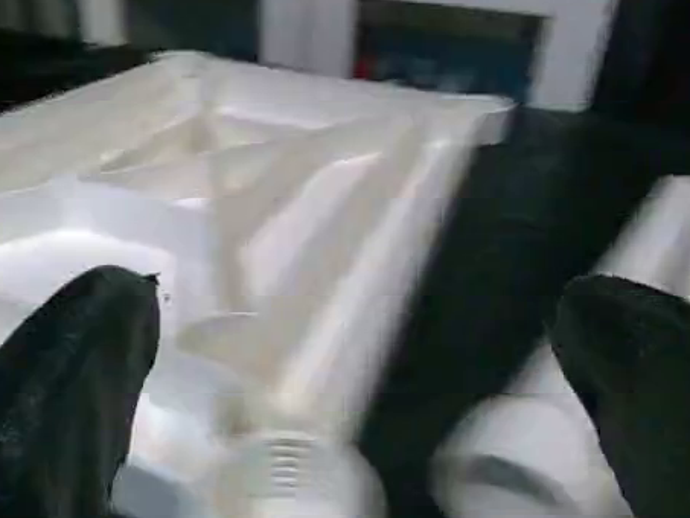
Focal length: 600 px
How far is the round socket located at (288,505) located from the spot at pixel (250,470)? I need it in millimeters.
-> 19 mm
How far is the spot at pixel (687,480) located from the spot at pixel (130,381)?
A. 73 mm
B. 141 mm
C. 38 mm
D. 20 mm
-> A. 73 mm
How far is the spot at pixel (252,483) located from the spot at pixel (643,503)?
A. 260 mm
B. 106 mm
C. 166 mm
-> C. 166 mm
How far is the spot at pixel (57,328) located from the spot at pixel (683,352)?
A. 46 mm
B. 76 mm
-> B. 76 mm
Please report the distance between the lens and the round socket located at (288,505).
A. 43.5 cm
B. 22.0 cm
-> B. 22.0 cm
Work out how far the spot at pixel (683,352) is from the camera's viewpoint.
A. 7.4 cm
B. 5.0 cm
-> A. 7.4 cm
